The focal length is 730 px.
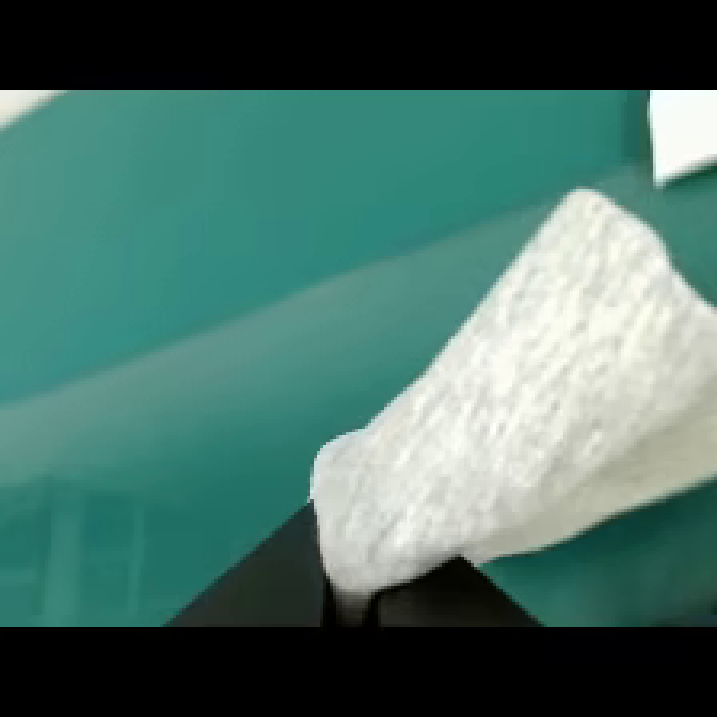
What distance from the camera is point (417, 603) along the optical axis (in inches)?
4.77

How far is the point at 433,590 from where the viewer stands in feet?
0.392

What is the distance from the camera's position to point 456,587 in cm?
11.8

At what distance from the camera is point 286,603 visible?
11.0 cm

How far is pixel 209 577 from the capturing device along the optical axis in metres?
0.469

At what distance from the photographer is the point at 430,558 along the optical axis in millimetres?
117

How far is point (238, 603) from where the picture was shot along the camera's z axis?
0.110 meters

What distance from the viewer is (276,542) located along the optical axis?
0.134 meters

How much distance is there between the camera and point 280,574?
0.120m
